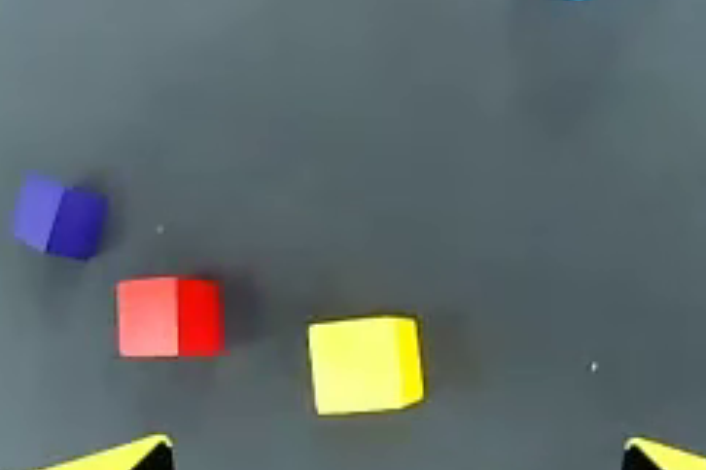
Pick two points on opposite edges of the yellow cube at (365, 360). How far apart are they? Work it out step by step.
Physical size ≈ 2.9 cm
Endpoints: (362, 318), (369, 408)
Size in pixels = √((369 − 362)² + (408 − 318)²) = 90 px
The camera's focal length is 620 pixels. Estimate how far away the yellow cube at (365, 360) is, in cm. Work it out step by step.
Depth = focal length × physical size ÷ size in pixels = 620 × 2.9 ÷ 90 = 20.0 cm
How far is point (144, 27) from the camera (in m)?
0.284
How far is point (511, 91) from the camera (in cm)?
22.6
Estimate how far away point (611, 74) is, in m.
0.217
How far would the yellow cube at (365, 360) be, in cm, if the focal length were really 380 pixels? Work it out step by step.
Depth = focal length × physical size ÷ size in pixels = 380 × 2.9 ÷ 90 = 12.2 cm
